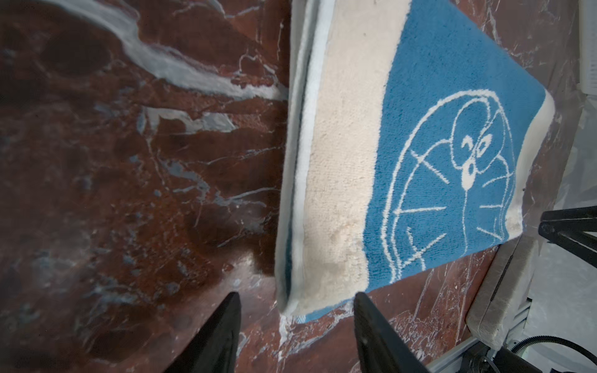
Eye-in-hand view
If we only count the gripper's forward direction, how far is the blue cartoon towel seen at (419, 118) from the fingertips (inches)?
=> 3.0 inches.
What lateral and vertical jog brings the TCP onto the line toward the blue cartoon towel seen at (419, 118) (inches)?
=> Right 3.2 inches / up 2.5 inches.
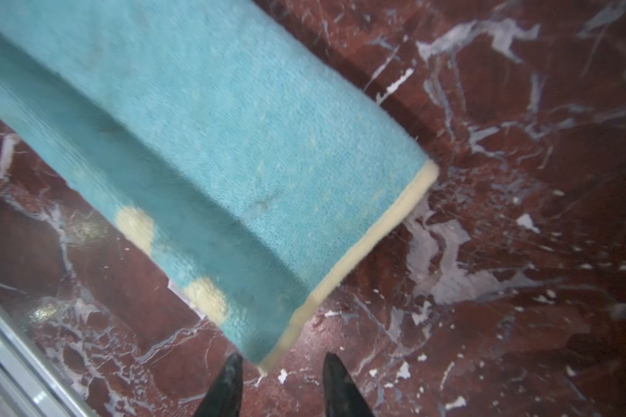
If we only count the gripper's forward direction, how far is the teal towel seen at (241, 161) from the fingertips (inches)?
=> 2.2 inches.
What lateral and vertical jog brings the TCP onto the line toward the teal towel seen at (241, 161) (inches)?
=> Left 0.7 inches / up 2.3 inches.
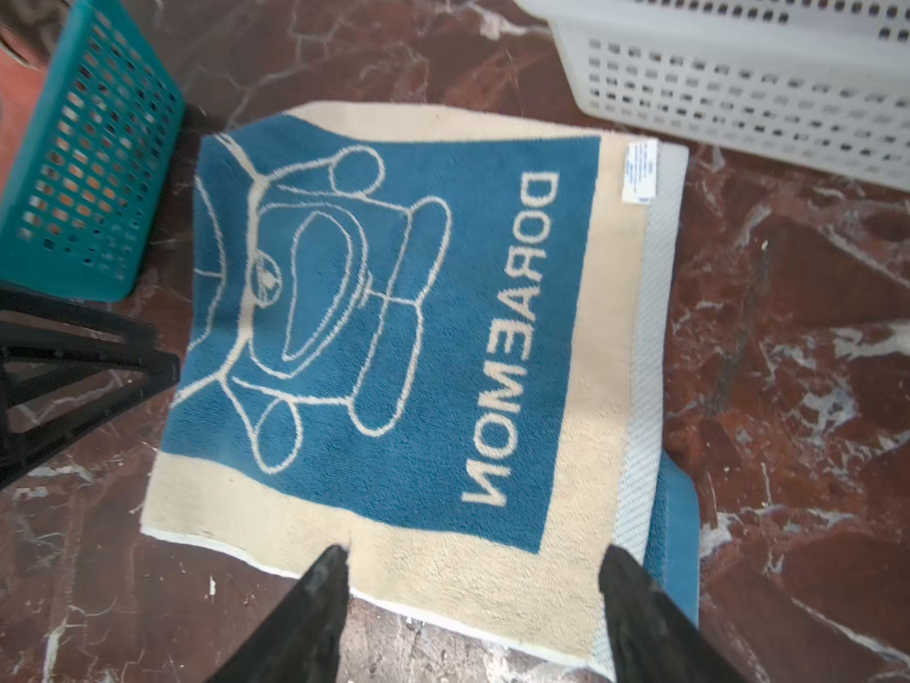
If we only count the gripper's forward direction, how far is the teal perforated plastic basket seen at (65, 240) from the fingertips (inches)?
=> 8.5 inches.
What lateral and vertical jog brings the TCP onto the line toward the white label seen at (641, 162) (inches)?
=> Right 4.7 inches / up 2.9 inches.
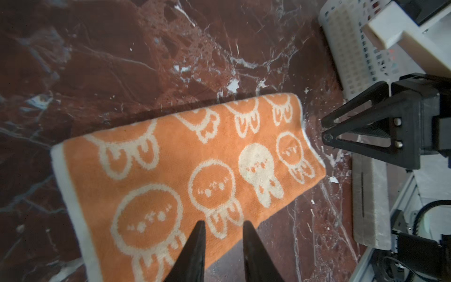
If we only count the gripper's forward direction, how far is the orange towel seen at (218, 163) from the fingertips (inches)?
=> 2.8 inches.
